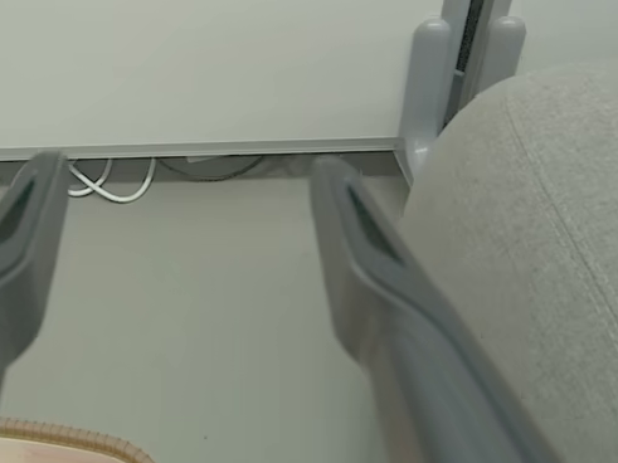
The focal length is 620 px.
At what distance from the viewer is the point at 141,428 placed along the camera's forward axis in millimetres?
590

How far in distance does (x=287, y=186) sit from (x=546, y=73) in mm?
455

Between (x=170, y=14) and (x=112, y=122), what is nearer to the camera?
(x=170, y=14)

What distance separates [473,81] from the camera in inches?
29.61

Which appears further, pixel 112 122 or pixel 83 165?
pixel 83 165

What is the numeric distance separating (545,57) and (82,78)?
54.3cm

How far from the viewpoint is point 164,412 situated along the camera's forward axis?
0.61 meters

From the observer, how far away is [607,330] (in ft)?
0.94

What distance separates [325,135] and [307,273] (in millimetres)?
179

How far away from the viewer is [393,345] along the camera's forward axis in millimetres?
77

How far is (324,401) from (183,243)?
258 millimetres

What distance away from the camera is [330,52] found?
70.1 centimetres

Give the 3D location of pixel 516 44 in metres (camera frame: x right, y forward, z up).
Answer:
(0.233, 0.722, 0.213)

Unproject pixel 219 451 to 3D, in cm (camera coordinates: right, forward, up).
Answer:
(-8.4, 58.4, -19.9)

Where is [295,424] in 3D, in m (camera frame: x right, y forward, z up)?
(-0.016, 0.612, -0.180)

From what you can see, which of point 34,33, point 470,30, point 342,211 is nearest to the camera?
point 342,211

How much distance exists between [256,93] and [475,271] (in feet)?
1.43

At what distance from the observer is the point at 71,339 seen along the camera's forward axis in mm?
649

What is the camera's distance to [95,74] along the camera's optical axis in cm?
68.2

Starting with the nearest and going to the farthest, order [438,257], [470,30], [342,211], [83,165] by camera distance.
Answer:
1. [342,211]
2. [438,257]
3. [470,30]
4. [83,165]

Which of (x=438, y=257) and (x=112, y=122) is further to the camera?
(x=112, y=122)

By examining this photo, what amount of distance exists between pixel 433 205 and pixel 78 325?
42.1 centimetres

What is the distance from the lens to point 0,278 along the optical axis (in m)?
0.07
